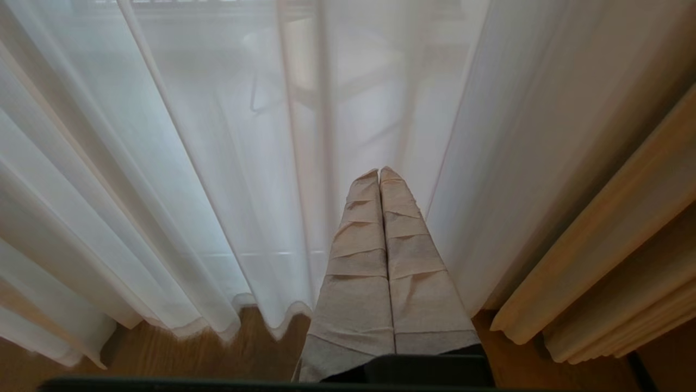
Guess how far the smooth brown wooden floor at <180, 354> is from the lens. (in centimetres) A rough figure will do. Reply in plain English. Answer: From the viewpoint of this photo, the smooth brown wooden floor at <180, 354> is 106 centimetres away.
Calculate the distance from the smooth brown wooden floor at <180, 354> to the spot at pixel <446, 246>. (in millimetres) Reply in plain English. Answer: A straight line from the smooth brown wooden floor at <180, 354> to the spot at pixel <446, 246> would be 862 millimetres long.
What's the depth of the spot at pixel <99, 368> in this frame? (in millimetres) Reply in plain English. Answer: In this image, the depth of the spot at pixel <99, 368> is roughly 1028 millimetres.
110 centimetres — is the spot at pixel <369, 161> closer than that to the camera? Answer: yep
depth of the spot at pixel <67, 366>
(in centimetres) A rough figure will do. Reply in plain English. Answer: From the lens, the spot at pixel <67, 366> is about 103 centimetres away.
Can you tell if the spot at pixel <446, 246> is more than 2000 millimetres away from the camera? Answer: nope
